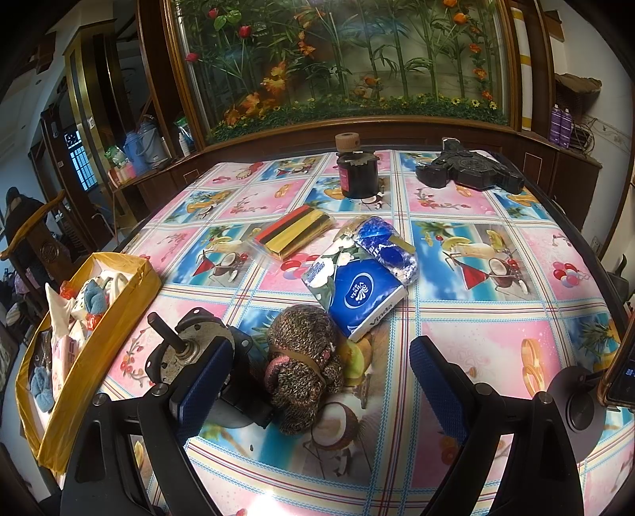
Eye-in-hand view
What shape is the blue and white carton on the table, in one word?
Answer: Rectangular
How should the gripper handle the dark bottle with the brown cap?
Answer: Grip its sides and keep it upright
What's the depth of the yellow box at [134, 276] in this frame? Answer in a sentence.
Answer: The range from the camera to the yellow box at [134, 276] is 22.0 cm.
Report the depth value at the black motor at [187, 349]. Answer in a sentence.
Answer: Relative to the camera, the black motor at [187, 349] sits at a depth of 12.1 cm.
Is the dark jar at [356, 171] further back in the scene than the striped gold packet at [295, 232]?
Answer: yes
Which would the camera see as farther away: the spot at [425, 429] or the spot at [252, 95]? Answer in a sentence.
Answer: Of the two, the spot at [425, 429] and the spot at [252, 95], the farther is the spot at [252, 95].
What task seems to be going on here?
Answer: Picking up or sorting tabletop items
